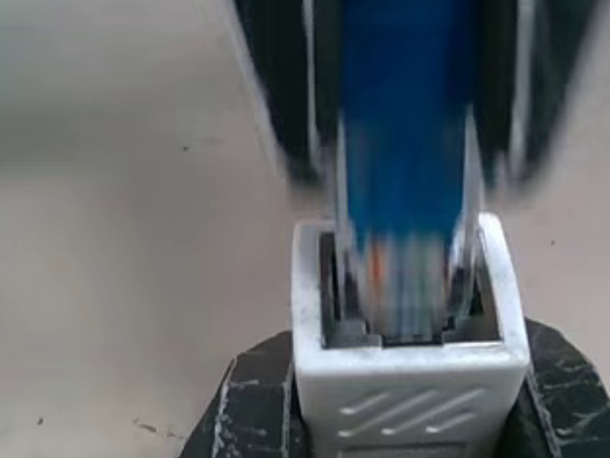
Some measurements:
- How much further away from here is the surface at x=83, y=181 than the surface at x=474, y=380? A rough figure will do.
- Roughly 2 in
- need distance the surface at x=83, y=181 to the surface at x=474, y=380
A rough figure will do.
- Roughly 3 in
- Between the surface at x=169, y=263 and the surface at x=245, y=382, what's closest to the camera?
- The surface at x=245, y=382
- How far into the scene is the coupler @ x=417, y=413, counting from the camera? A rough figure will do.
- Roughly 3 in
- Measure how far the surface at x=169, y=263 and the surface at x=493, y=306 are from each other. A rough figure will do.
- Roughly 2 in
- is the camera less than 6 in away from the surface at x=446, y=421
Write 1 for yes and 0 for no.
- 1
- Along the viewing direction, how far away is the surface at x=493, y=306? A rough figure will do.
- Roughly 3 in
